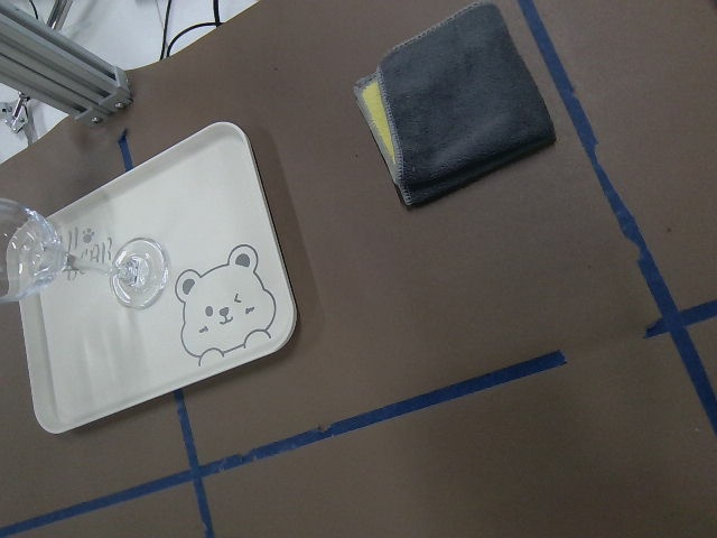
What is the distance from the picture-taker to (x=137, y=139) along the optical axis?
533 millimetres

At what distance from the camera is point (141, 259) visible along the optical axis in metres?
0.504

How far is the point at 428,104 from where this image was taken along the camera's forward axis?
40.4cm

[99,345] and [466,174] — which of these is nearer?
[466,174]

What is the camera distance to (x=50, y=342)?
537 mm

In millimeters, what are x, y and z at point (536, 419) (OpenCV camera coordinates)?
(122, 105, 358)

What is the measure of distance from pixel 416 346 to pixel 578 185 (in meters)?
0.167

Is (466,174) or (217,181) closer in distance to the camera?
(466,174)

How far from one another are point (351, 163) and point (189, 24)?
34.4cm

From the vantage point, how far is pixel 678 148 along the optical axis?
1.148 feet

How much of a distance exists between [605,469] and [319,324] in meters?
0.230

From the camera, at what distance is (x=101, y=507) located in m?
0.486

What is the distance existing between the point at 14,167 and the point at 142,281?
25.3 centimetres

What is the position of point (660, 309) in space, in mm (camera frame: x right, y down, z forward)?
(198, 28, 340)

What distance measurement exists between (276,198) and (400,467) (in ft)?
0.812

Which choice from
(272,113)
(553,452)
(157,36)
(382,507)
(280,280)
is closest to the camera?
(553,452)

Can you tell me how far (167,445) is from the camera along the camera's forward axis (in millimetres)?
468

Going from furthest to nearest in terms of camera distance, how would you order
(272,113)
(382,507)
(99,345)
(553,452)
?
1. (99,345)
2. (272,113)
3. (382,507)
4. (553,452)

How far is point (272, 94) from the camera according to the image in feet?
1.573

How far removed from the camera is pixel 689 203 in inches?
13.49

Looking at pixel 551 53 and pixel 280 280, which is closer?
pixel 551 53

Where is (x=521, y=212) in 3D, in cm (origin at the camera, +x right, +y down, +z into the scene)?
(11.9, -4.0, 38.2)

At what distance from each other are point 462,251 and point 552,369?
0.106 m
